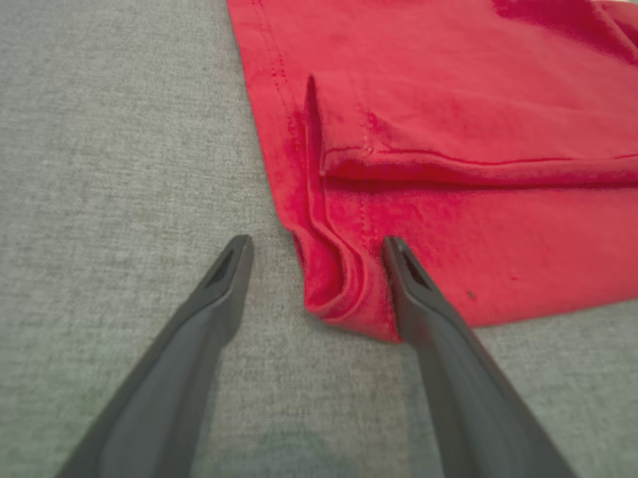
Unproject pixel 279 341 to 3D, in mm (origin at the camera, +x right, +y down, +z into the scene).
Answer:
(-10, 26, 83)

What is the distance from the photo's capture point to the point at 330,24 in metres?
0.155

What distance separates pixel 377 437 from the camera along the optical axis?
3.10 inches

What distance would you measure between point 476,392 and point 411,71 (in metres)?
0.136

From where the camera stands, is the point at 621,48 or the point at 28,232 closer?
the point at 28,232

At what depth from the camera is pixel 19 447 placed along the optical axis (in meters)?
0.063

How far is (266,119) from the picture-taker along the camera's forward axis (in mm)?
115

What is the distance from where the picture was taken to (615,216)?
0.117 meters

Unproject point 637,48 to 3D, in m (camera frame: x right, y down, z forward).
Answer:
(0.213, -0.128, 0.205)

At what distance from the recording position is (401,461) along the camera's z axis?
3.05 inches

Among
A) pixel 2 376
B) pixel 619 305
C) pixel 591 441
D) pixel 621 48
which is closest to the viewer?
pixel 2 376

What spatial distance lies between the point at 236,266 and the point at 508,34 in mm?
205

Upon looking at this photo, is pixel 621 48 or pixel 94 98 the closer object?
pixel 94 98

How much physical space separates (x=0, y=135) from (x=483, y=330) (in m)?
0.161

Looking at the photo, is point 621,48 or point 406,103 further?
point 621,48

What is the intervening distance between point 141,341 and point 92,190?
0.048 m

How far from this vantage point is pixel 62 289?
7.8cm

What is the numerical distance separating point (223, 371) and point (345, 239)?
0.156ft

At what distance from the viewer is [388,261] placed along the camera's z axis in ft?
0.305

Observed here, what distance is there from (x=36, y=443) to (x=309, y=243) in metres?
0.077

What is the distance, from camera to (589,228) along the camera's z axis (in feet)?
0.370

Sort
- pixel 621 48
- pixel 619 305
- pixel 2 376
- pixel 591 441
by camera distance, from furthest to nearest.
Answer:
pixel 621 48 > pixel 619 305 > pixel 591 441 > pixel 2 376

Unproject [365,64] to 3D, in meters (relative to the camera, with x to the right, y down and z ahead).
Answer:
(0.021, -0.079, 0.143)
